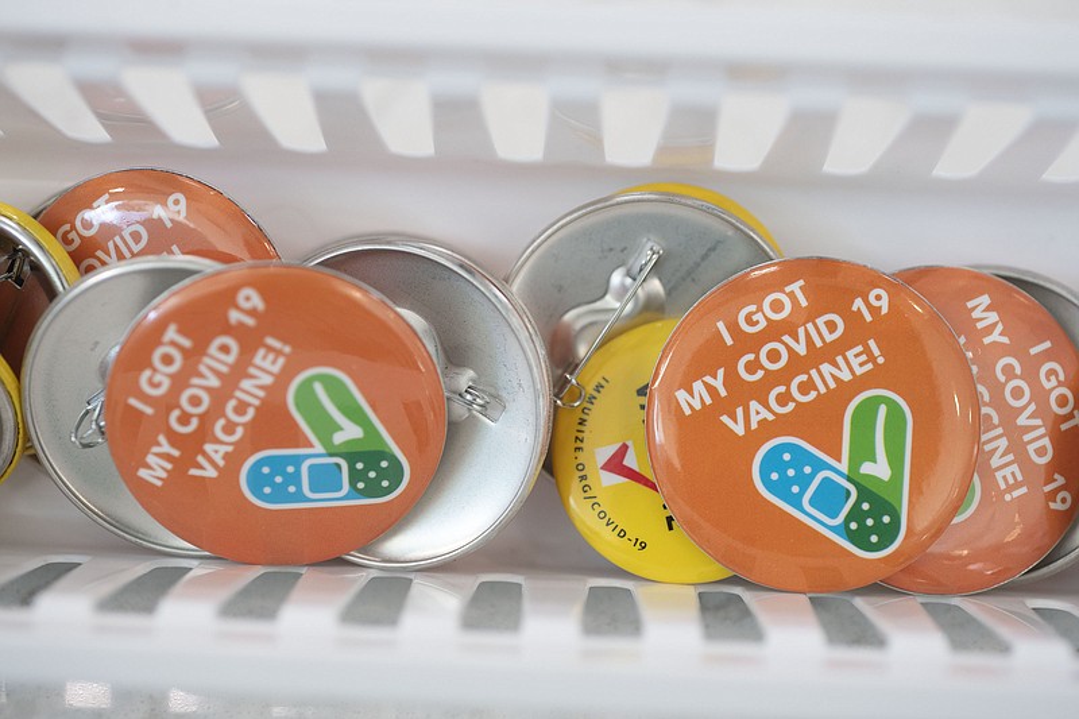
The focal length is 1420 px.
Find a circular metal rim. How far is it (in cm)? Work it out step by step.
Pixel: (521, 333)
Edge pixels: (443, 247), (494, 536)
Size in pixels = sqrt((494 - 443)**2 + (536 - 247)**2) = 293 px
Actual size ~ 5.0 cm
Depth = focal length * actual size / size in pixels = 1420 * 5.0 / 293 = 24.2 cm
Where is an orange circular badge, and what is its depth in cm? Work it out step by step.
Pixel: (275, 413)
Edge pixels: (105, 397), (445, 432)
Size in pixels = sqrt((445 - 105)**2 + (432 - 397)**2) = 342 px
Actual size ~ 5.6 cm
Depth = focal length * actual size / size in pixels = 1420 * 5.6 / 342 = 23.3 cm
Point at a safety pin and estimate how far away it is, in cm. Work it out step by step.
Pixel: (638, 278)
Edge pixels: (560, 406), (656, 244)
Size in pixels = sqrt((656 - 560)**2 + (406 - 244)**2) = 188 px
Actual size ~ 3.4 cm
Depth = focal length * actual size / size in pixels = 1420 * 3.4 / 188 = 25.7 cm
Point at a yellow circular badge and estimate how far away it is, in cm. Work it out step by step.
Pixel: (622, 466)
Edge pixels: (600, 350), (644, 576)
Size in pixels = sqrt((644 - 600)**2 + (576 - 350)**2) = 230 px
Actual size ~ 4.2 cm
Depth = focal length * actual size / size in pixels = 1420 * 4.2 / 230 = 25.9 cm
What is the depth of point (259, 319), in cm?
22.9
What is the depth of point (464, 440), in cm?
25.2
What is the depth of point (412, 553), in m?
0.253
